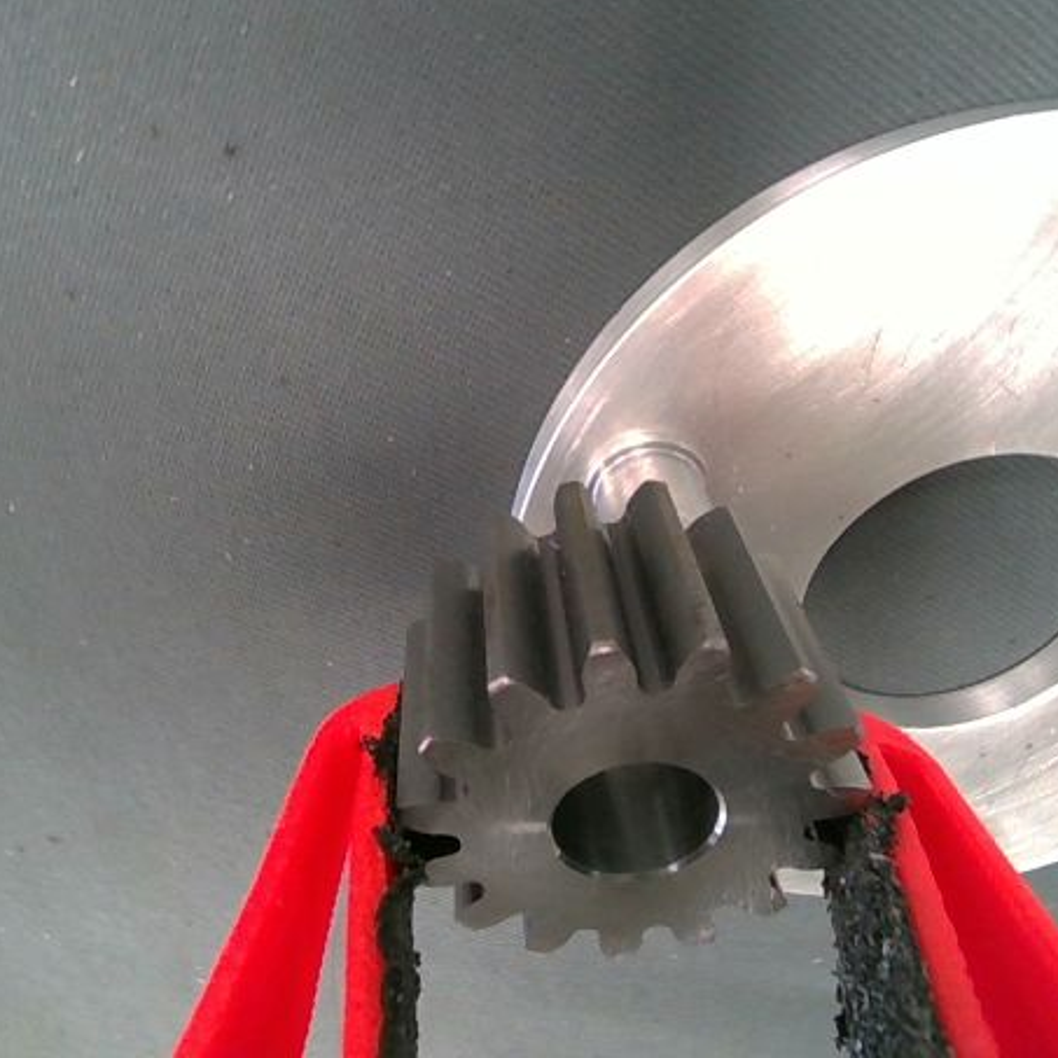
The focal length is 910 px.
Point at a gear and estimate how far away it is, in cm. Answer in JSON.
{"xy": [631, 725], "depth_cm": 7.2}
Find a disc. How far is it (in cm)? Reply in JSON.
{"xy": [1026, 281], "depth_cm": 10.7}
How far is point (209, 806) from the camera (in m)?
0.155
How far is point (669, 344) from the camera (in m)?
0.110
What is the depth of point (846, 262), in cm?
10.5
